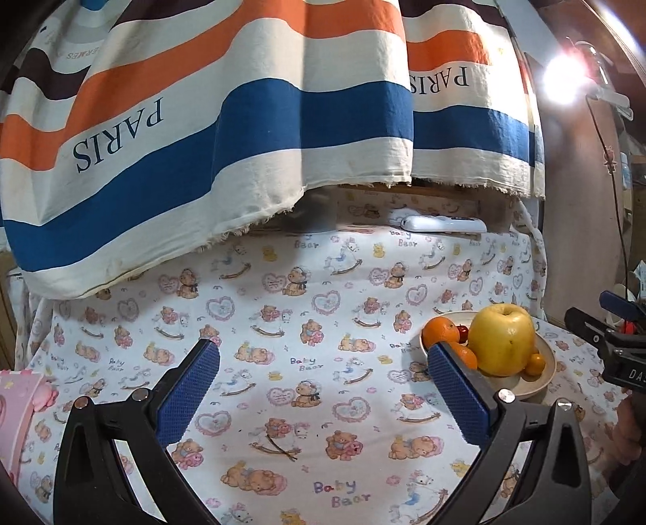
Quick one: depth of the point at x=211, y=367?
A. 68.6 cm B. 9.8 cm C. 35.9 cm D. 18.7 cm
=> B
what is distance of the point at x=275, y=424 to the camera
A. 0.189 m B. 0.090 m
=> A
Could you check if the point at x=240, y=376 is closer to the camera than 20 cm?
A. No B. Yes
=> A
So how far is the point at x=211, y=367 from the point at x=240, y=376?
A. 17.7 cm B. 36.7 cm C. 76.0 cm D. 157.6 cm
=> A
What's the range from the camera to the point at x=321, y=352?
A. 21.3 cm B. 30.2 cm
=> B
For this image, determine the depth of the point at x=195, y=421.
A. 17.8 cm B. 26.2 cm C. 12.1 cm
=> A
